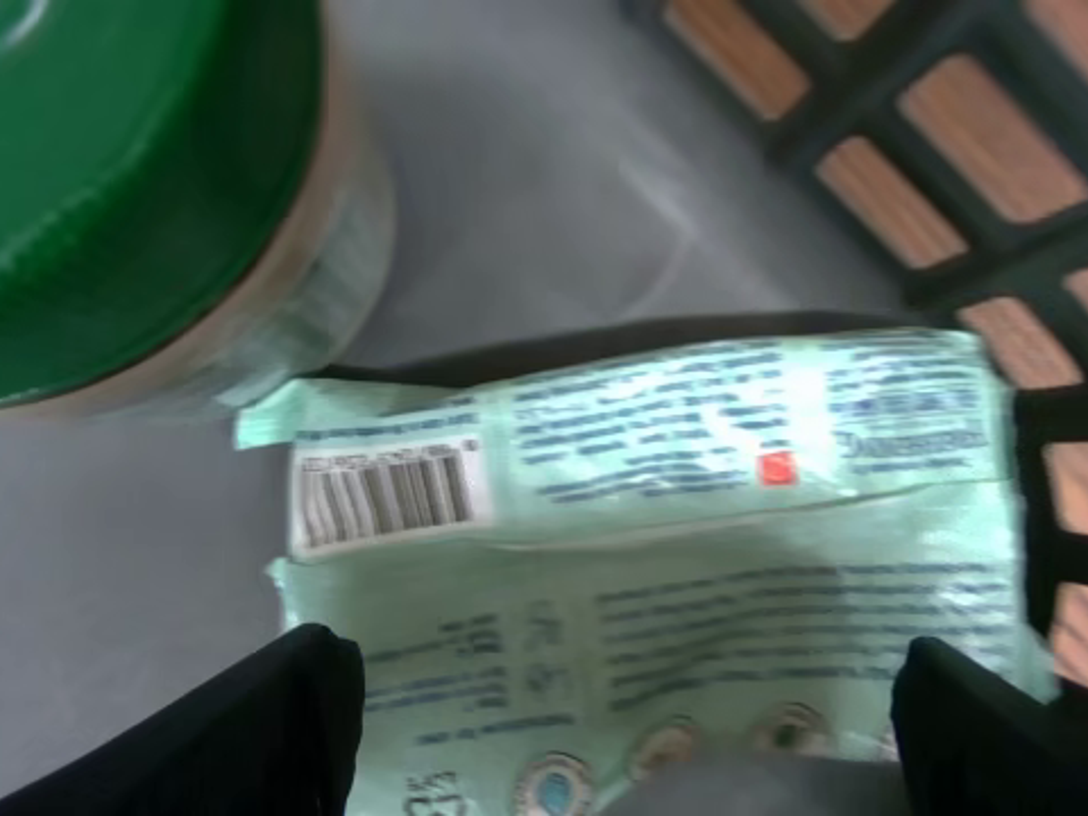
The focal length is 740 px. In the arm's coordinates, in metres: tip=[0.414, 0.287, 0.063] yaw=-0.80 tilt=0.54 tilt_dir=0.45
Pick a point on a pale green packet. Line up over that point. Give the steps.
Pale green packet: pixel (642, 490)
Where the gripper would land: (597, 638)
Offset right in the image ≈ 0.007 m
Offset up in the image ≈ 0.023 m
Image right, in the arm's axes = (cos(yaw), sin(yaw)) = (cos(-0.80), sin(-0.80)) = (0.697, -0.717)
Image up, in the arm's axes = (-sin(yaw), cos(yaw)) = (0.717, 0.697)
Move = offset right * image right + offset up * image up = 0.007 * (0.697, -0.717) + 0.023 * (0.717, 0.697) = (0.021, 0.011) m
Goal = tip + move = (0.414, 0.287) + (0.021, 0.011) = (0.435, 0.298) m
Distance to move = sqrt(0.021^2 + 0.011^2) = 0.024 m
Lined up before the move (within 0.02 m)? 0.024 >= 0.02, so no
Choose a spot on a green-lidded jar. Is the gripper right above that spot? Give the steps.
Green-lidded jar: pixel (98, 184)
Where the gripper would land: (597, 638)
Offset right in the image ≈ -0.043 m
Offset up in the image ≈ 0.046 m
Image right, in the arm's axes = (cos(yaw), sin(yaw)) = (cos(-0.80), sin(-0.80)) = (0.697, -0.717)
Image up, in the arm's axes = (-sin(yaw), cos(yaw)) = (0.717, 0.697)
Move = offset right * image right + offset up * image up = -0.043 * (0.697, -0.717) + 0.046 * (0.717, 0.697) = (0.003, 0.063) m
Goal = tip + move = (0.414, 0.287) + (0.003, 0.063) = (0.417, 0.350) m
Distance to move = sqrt(0.003^2 + 0.063^2) = 0.063 m
Lined up (within 0.02 m)? 0.063 >= 0.02, so no
